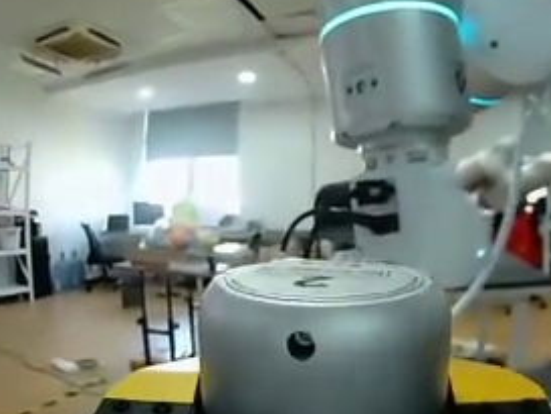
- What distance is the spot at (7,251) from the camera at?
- The camera sees the spot at (7,251) at a depth of 3.88 meters.
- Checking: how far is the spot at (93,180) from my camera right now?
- The distance between the camera and the spot at (93,180) comes out to 5.50 meters.
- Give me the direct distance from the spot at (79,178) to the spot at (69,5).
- The segment joining the spot at (79,178) and the spot at (69,5) has a length of 2.84 meters.
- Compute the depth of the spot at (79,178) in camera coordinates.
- The depth at the spot at (79,178) is 5.29 meters.
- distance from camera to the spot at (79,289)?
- The camera is separated from the spot at (79,289) by 5.04 meters.
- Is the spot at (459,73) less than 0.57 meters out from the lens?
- Yes.
